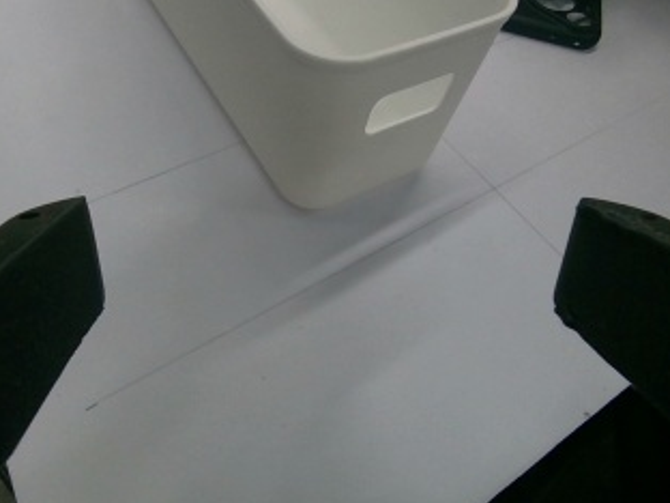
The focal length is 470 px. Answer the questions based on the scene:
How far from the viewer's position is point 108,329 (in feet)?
0.609

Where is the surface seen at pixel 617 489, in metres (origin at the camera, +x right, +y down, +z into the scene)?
(0.106, 0.090, 0.183)

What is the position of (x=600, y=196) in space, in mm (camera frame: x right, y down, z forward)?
(144, -30, 265)

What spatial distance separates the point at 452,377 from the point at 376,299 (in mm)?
45

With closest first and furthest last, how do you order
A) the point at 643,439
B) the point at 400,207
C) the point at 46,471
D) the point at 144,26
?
the point at 46,471
the point at 643,439
the point at 400,207
the point at 144,26

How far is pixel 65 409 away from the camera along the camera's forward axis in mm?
167

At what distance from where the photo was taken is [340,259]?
22.0 centimetres

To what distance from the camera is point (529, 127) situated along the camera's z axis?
0.937 feet

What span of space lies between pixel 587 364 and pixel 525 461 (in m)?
0.055

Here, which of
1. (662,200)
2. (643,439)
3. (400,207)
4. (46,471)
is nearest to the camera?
(46,471)

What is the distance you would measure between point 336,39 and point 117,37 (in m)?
0.137

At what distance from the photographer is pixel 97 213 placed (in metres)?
0.214

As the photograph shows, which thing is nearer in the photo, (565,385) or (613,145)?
(565,385)

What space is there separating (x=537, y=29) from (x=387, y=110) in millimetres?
145

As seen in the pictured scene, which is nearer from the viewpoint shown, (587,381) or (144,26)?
(587,381)

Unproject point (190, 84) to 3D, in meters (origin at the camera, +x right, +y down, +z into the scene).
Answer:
(-0.085, -0.098, 0.267)

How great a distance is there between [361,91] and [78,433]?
0.161 m

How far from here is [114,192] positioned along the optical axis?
0.221 m

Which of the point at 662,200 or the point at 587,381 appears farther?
the point at 662,200

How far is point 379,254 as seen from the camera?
22.4 cm

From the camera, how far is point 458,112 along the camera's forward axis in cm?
28.4

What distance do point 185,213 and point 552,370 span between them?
0.590 feet

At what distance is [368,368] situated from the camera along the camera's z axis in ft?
0.637
